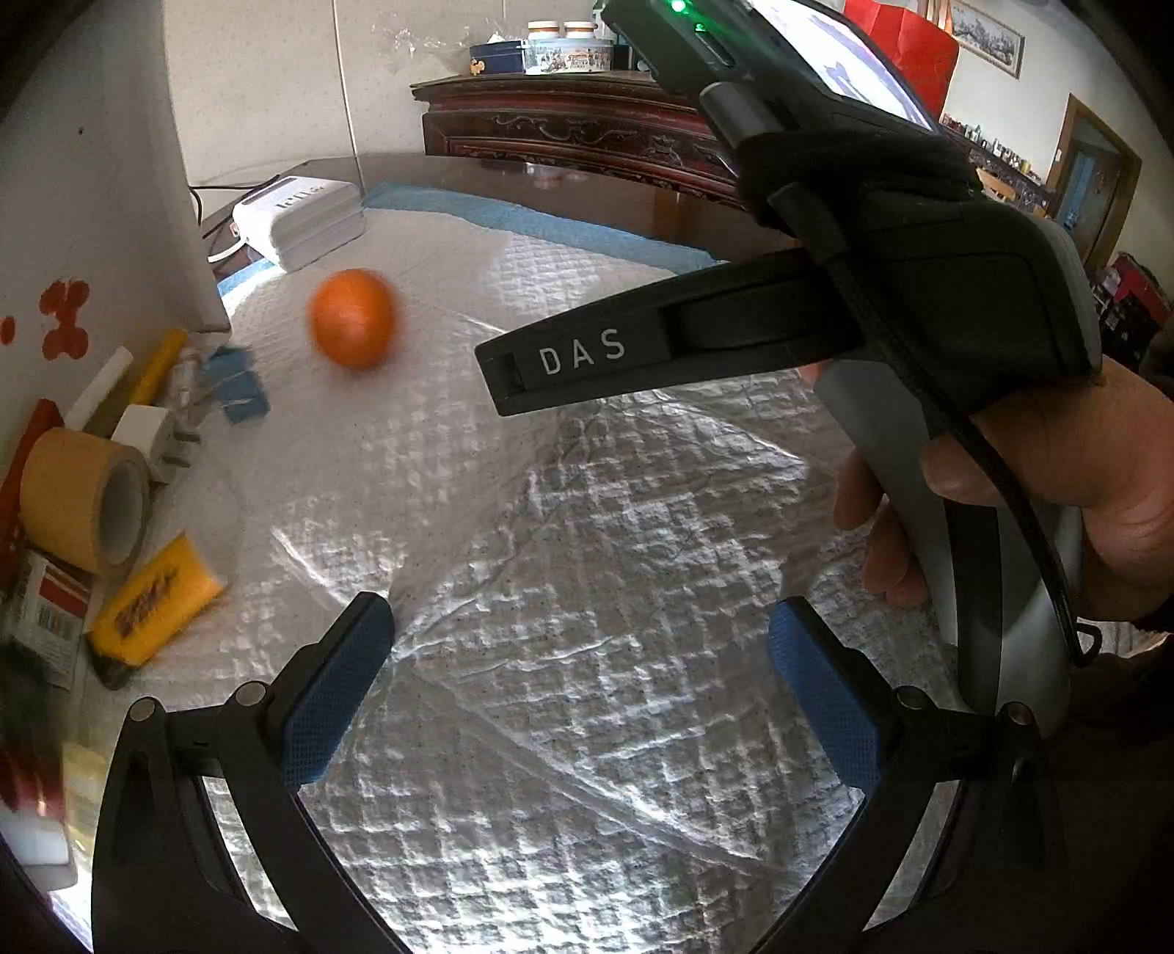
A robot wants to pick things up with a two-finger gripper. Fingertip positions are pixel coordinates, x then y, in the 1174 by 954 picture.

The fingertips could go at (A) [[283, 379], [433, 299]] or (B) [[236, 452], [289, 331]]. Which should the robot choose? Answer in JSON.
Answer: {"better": "A", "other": "misses"}

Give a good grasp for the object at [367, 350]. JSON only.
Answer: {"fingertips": [[282, 376], [445, 312]]}

